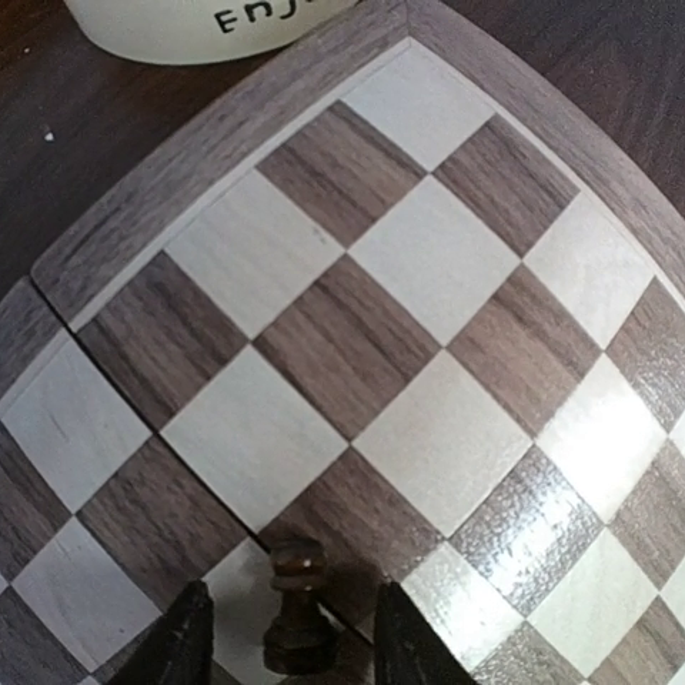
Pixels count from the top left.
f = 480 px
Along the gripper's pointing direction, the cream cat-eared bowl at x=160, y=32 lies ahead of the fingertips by 9 cm.
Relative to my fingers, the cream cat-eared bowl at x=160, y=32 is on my left.
